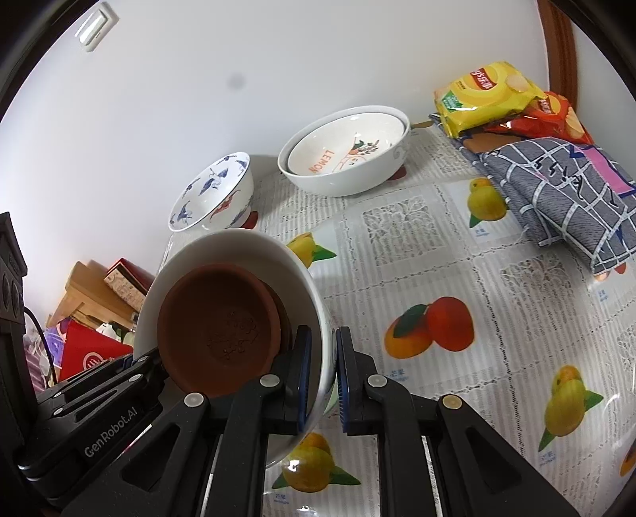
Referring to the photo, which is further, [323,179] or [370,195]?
[370,195]

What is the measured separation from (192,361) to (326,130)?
390 millimetres

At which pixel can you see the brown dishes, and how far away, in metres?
(219, 330), 0.131 metres

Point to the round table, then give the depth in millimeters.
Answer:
(437, 258), 231 millimeters

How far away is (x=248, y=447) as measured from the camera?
0.160ft

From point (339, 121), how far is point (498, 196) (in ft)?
0.91

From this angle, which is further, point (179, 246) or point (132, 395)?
point (179, 246)

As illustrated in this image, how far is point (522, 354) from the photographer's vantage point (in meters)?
0.15

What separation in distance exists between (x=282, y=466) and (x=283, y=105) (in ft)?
1.65

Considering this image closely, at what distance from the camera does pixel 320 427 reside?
0.627 ft

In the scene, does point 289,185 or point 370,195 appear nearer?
point 370,195

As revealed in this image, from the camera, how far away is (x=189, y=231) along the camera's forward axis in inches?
12.87

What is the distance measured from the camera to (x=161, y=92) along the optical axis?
0.28 metres

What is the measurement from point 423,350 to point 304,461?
0.15m

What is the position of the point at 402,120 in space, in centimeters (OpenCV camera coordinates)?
(11.1, -21.2, 28.5)

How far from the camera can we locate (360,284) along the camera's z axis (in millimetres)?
253

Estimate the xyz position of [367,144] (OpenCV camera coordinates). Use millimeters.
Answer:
(73, -206, 357)

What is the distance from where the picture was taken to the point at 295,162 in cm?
34.7

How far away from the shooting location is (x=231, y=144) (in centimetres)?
39.4
